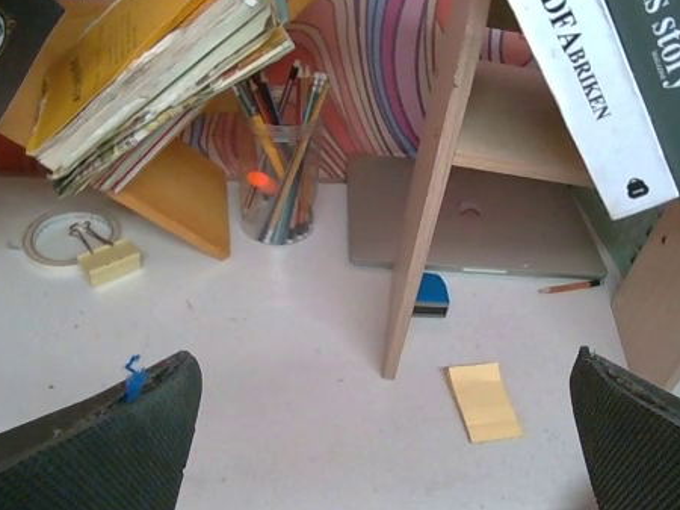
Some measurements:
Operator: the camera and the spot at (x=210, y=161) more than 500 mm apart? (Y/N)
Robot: Y
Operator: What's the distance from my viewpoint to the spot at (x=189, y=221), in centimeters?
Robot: 62.1 cm
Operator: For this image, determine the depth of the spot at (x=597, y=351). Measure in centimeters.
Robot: 59.2 cm
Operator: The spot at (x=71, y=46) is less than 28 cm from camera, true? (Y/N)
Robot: N
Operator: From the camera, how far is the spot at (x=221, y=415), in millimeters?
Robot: 505 mm
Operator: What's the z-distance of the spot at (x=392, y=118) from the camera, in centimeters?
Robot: 78.4 cm
